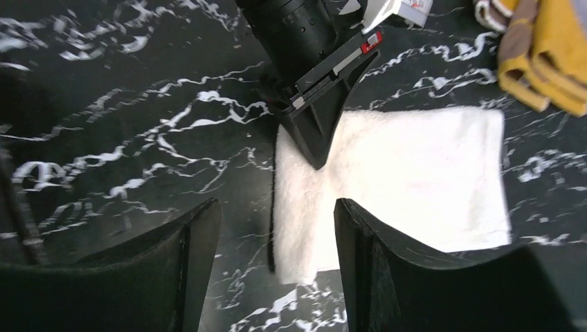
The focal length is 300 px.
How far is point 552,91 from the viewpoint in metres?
0.376

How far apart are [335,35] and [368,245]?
200 millimetres

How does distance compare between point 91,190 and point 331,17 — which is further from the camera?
point 91,190

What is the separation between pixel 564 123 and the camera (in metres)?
0.390

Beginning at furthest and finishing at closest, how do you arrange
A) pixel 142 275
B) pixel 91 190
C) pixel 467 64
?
pixel 467 64 > pixel 91 190 > pixel 142 275

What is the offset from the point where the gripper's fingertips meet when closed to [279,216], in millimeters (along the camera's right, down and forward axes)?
(-6, 30, 145)

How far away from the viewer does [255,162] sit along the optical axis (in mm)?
307

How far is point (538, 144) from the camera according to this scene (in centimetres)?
37.7

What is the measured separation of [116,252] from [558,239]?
472 mm

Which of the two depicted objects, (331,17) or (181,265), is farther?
(331,17)

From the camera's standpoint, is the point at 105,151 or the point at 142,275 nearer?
the point at 142,275

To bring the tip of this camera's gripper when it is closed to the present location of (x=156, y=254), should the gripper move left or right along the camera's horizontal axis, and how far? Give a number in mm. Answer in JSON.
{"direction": "left", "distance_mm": 27}

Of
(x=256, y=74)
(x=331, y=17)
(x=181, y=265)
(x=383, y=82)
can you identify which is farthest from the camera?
(x=383, y=82)

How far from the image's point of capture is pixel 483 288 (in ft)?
0.134

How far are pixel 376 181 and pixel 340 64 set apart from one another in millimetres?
130

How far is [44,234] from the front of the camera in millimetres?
263

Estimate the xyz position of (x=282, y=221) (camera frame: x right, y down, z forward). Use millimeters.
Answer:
(-11, 51, 293)

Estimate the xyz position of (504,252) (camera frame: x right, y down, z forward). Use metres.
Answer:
(0.246, 0.097, 0.345)

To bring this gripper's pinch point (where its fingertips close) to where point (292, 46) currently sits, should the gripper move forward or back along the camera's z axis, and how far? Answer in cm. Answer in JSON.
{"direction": "forward", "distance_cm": 7.7}

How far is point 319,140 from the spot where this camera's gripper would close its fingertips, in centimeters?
14.5

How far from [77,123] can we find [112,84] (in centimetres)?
4.9

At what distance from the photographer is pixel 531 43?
1.173 feet

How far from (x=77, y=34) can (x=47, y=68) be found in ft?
0.142

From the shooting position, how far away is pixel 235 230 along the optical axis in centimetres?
29.4

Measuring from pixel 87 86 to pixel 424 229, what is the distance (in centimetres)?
36.8

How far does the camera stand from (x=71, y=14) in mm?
292

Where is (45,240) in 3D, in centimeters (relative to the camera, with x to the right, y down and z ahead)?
(-22.0, 6.3, 26.3)
